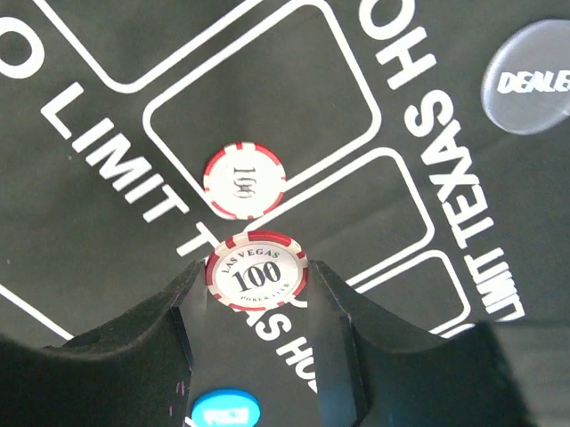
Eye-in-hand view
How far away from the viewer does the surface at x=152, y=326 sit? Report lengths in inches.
Roughly 3.3 in.

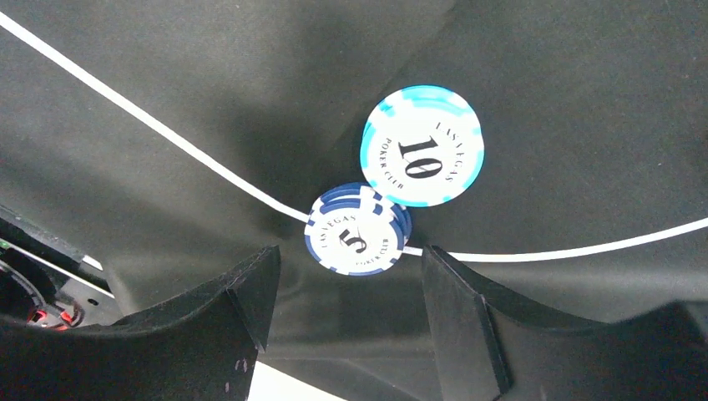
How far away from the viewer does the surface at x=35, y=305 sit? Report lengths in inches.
Roughly 8.0 in.

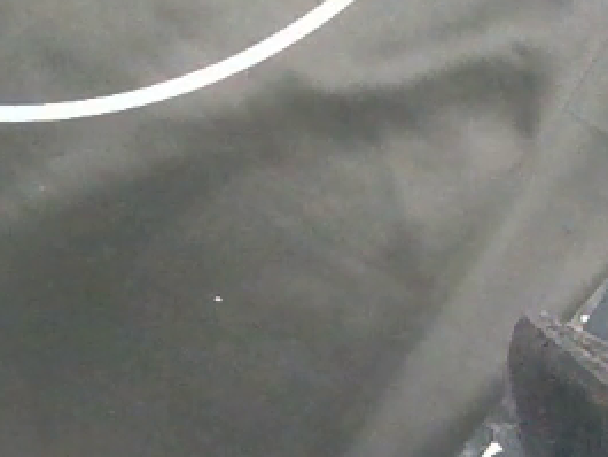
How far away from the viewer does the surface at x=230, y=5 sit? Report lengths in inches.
Roughly 10.8 in.

